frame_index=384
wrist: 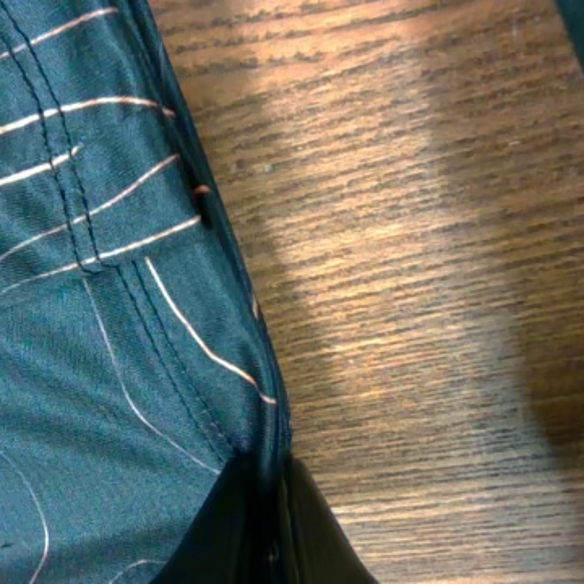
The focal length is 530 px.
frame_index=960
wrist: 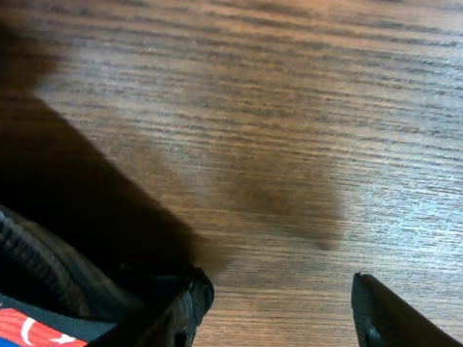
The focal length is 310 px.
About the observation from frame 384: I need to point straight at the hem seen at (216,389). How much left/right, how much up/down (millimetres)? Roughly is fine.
Roughly 8mm left and 16mm up.
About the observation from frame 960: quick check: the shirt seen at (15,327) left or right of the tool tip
It's left for the shirt seen at (15,327).
